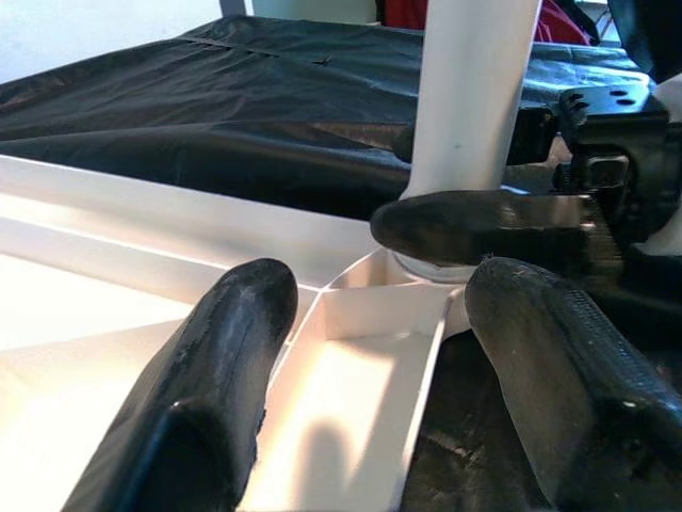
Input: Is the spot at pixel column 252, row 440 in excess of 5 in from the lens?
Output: No.
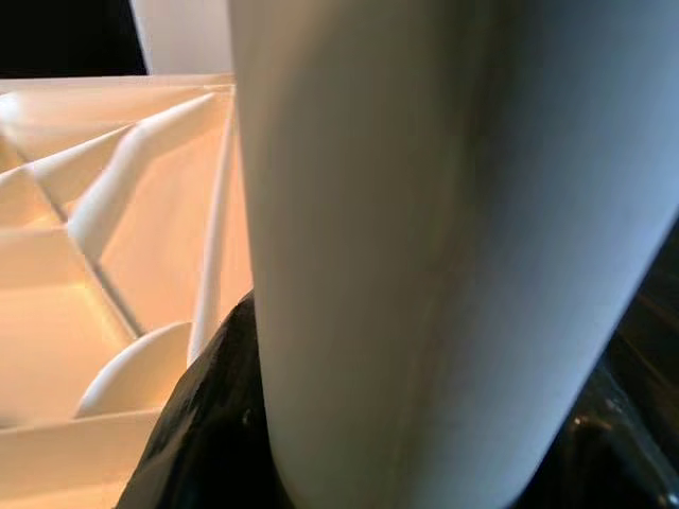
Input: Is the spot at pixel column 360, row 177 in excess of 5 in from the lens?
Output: No.
